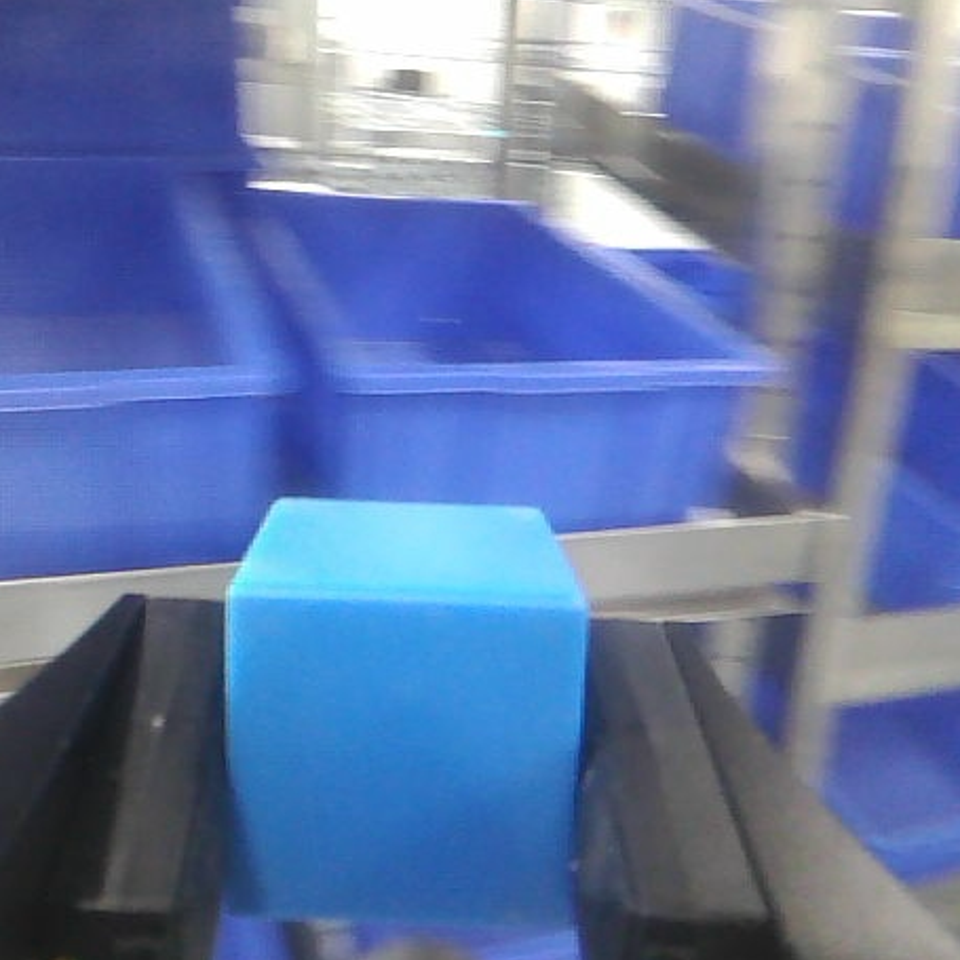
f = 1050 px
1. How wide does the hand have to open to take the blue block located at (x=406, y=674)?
Around 34 millimeters, I'd say.
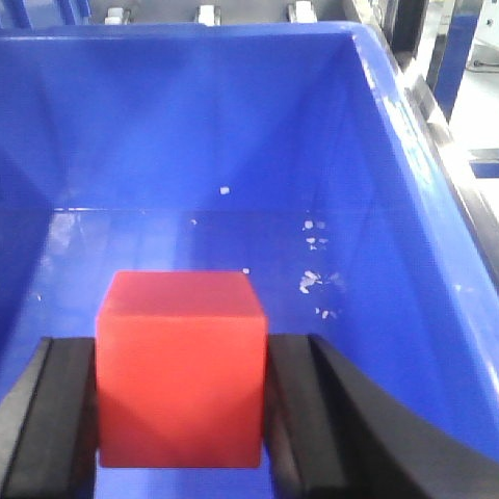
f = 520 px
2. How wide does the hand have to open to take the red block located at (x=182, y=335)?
Around 35 millimeters, I'd say.
